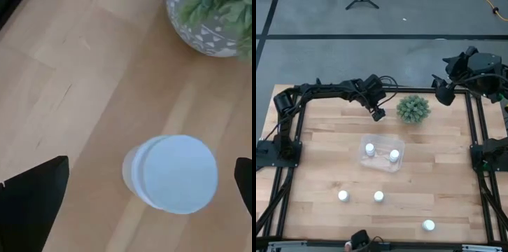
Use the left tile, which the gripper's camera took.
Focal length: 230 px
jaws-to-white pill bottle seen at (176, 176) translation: Right: 1.3 cm; down: 0.0 cm; back: 0.8 cm.
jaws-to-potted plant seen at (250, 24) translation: Right: 5.5 cm; up: 6.6 cm; forward: 3.4 cm.
